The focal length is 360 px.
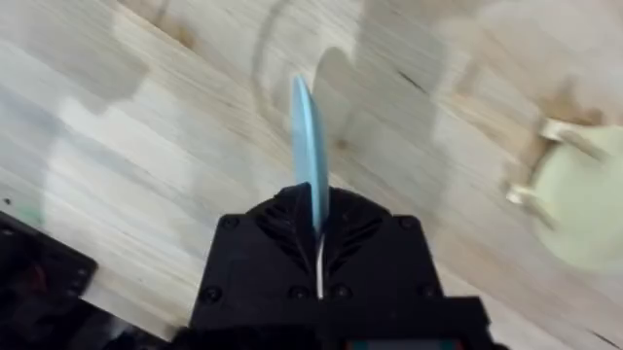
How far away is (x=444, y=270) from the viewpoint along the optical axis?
401mm

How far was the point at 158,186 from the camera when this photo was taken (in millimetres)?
380

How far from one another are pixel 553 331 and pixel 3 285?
24.88 inches

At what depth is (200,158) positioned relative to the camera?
0.363 m

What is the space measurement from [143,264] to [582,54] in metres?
0.494

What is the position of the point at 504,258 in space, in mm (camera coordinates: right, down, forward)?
(206, 96, 388)

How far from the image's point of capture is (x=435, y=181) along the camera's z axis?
13.97 inches

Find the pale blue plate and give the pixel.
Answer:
(310, 146)

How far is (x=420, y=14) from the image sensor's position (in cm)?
29.1

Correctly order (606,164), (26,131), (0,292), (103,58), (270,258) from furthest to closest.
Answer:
(0,292)
(26,131)
(103,58)
(606,164)
(270,258)

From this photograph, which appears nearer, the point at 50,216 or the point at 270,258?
the point at 270,258

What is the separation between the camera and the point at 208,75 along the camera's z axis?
0.325 m

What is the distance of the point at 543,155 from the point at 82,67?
0.439 m

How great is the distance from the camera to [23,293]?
40.1 centimetres

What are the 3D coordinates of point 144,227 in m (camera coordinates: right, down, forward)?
(-0.194, 0.066, 0.404)

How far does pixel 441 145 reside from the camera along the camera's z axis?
1.110ft

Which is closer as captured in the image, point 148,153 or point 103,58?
point 103,58

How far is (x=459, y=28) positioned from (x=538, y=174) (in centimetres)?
15.6
